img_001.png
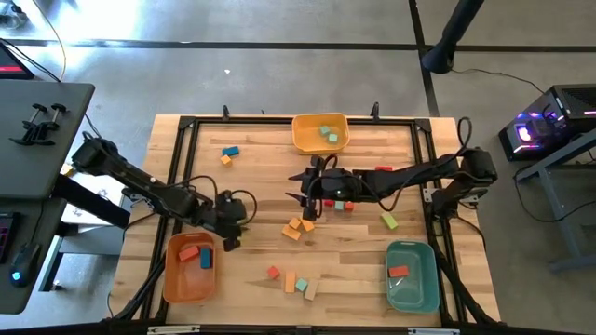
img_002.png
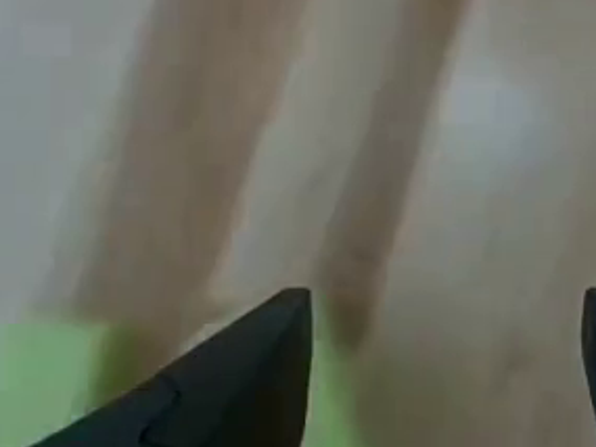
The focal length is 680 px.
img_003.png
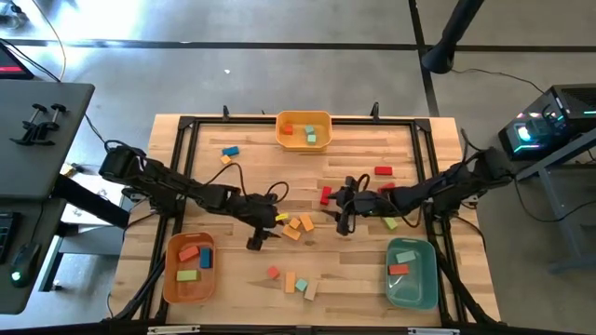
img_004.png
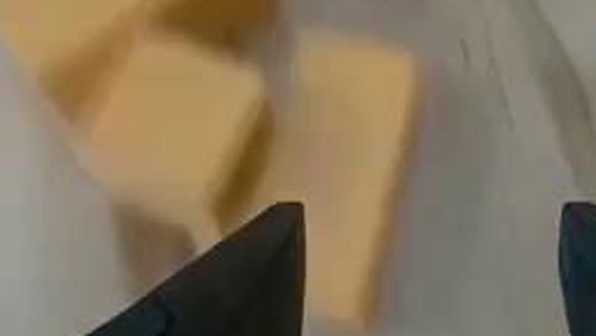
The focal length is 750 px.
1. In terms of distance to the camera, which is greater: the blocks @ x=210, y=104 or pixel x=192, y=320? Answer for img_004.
The blocks @ x=210, y=104 lies farther out.
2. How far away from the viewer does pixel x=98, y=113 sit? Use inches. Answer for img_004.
It's about 5.9 inches away.
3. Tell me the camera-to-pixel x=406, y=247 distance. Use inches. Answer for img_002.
About 7.1 inches from the camera.
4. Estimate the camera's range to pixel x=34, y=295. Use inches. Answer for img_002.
About 7.6 inches.
